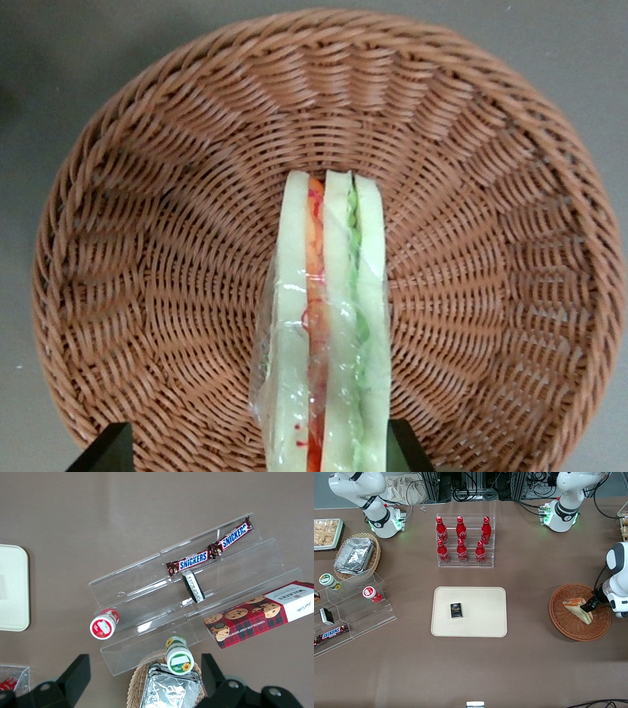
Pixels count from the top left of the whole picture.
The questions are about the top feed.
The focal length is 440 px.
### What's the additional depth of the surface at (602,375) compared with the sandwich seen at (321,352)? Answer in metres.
Approximately 0.042 m.

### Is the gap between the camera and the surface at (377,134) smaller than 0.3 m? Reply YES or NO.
YES.

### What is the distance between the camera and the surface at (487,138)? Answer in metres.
Approximately 0.222 m.

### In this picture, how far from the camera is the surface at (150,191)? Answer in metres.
Approximately 0.243 m.

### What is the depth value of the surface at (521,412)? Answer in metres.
Approximately 0.243 m.

